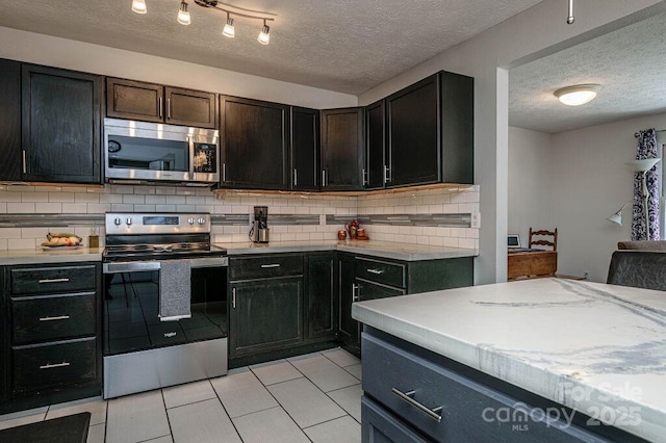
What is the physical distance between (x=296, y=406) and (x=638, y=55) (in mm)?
3861

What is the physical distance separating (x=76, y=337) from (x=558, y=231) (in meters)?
6.57

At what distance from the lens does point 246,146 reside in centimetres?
325

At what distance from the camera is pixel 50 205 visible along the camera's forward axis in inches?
113

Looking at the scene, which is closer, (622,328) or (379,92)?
(622,328)

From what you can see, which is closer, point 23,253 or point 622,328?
point 622,328

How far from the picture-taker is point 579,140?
599 cm

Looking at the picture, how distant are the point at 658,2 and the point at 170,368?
3.48 meters

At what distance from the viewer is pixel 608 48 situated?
3068mm

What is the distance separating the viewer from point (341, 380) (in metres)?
2.73

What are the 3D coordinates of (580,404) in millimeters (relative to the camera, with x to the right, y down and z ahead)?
(345, 255, 533)

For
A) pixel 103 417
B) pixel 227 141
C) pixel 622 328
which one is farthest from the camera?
pixel 227 141

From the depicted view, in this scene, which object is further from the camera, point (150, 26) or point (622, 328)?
point (150, 26)

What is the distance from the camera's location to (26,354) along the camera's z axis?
2.31 metres

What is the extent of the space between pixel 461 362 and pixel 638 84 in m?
4.64

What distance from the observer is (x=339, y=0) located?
91.7 inches

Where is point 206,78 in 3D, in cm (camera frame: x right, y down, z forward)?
(-113, -128, 342)

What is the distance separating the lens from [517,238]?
225 inches

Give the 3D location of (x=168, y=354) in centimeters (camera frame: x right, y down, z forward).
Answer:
(-114, 92, 263)

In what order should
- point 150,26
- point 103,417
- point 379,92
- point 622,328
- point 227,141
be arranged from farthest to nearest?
point 379,92 → point 227,141 → point 150,26 → point 103,417 → point 622,328

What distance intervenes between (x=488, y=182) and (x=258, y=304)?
1950mm

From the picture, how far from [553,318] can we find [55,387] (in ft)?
9.17

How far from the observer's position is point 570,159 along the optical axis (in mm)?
6098
